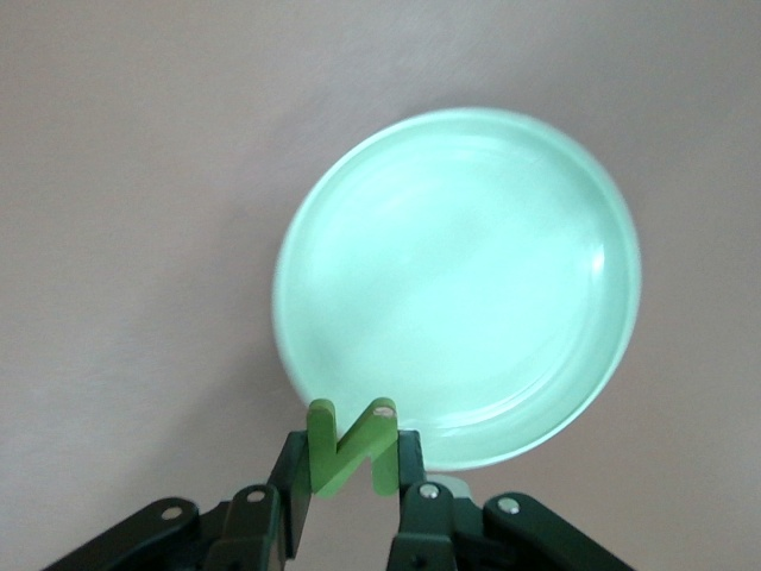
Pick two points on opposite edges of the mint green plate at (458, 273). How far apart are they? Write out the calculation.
True size ≈ 19.5 cm
Edge pixels: (298, 214), (622, 354)
Apparent size = √((622 − 298)² + (354 − 214)²) = 353 px
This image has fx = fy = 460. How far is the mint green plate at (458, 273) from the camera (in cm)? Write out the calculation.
Depth = focal length × true size ÷ apparent size = 460 × 19.5 ÷ 353 = 25.4 cm
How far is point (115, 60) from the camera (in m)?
0.23
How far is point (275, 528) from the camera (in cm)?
10.3
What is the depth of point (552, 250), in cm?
26.6
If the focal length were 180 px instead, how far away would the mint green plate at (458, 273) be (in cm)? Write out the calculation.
Depth = focal length × true size ÷ apparent size = 180 × 19.5 ÷ 353 = 9.9 cm
